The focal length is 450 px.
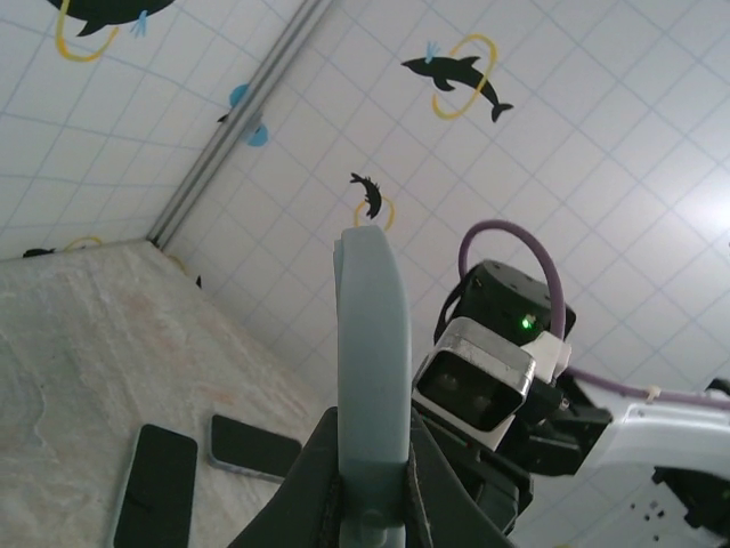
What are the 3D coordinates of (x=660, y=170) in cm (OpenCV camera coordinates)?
(46.5, -16.5, 69.1)

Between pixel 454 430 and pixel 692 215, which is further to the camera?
pixel 692 215

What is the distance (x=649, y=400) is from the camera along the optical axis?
36.7 cm

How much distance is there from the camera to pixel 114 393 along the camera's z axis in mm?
509

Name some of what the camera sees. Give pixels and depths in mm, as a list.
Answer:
- phone case (371,343): 72 mm

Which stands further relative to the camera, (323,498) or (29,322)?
(29,322)

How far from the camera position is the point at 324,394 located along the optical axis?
869 millimetres

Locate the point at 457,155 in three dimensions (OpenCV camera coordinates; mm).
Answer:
(157, -200, 743)

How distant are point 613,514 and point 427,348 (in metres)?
0.44

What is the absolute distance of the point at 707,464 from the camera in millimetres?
372

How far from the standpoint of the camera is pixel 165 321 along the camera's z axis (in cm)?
66.6

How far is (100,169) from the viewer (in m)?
0.61

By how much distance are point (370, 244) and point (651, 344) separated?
826 mm

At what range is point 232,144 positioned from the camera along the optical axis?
0.79m

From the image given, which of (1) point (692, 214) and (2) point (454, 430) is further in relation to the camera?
(1) point (692, 214)

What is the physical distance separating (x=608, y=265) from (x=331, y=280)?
473 mm

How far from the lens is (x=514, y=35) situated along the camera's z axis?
0.69 meters

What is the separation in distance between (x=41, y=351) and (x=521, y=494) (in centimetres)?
50.9
